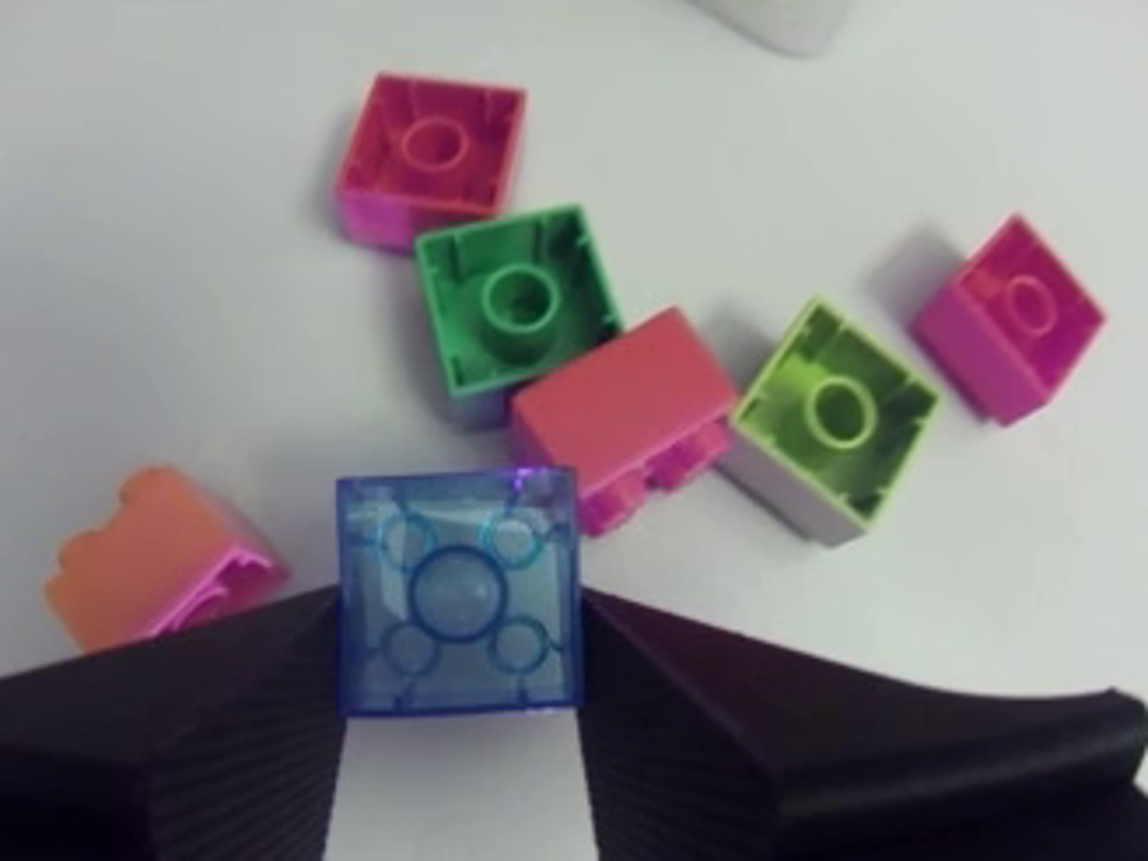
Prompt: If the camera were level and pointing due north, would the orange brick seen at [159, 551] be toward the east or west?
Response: west

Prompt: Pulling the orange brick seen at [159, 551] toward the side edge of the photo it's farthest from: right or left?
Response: right

